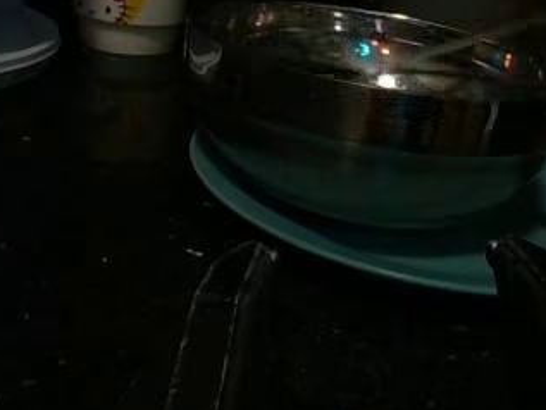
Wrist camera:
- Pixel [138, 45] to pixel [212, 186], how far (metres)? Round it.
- 0.26 m.
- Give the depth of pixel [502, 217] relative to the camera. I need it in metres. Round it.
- 0.32 m.
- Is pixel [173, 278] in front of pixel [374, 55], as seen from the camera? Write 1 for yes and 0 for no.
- 1
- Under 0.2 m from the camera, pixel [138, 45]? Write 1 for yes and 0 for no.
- 0
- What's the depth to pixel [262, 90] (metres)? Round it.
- 0.26 m.
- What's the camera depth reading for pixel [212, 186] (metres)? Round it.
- 0.29 m.
